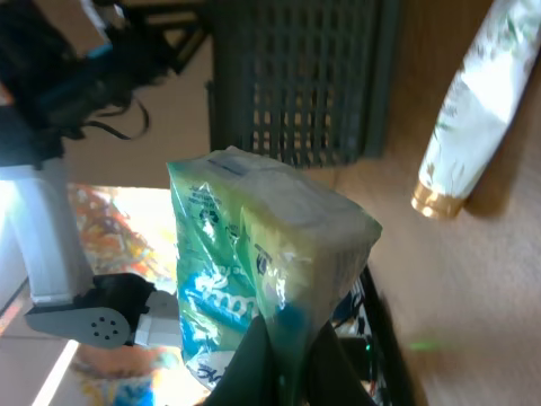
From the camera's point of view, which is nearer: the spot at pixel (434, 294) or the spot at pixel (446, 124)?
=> the spot at pixel (446, 124)
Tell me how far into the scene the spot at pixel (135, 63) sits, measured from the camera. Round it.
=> 0.40m
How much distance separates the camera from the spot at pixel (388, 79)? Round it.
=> 0.58m
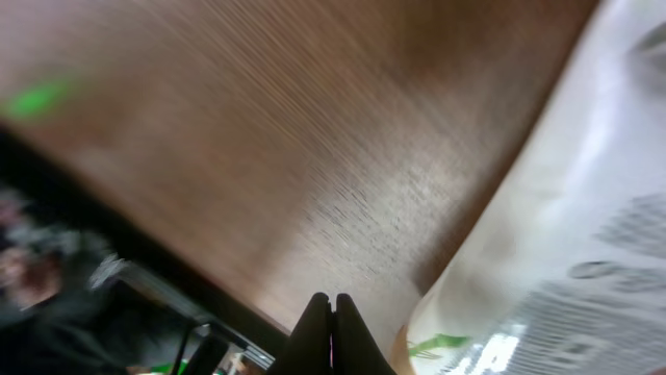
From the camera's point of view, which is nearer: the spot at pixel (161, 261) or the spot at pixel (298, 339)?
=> the spot at pixel (298, 339)
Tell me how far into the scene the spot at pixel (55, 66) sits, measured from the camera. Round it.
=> 0.17m
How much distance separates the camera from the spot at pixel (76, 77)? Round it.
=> 0.17m
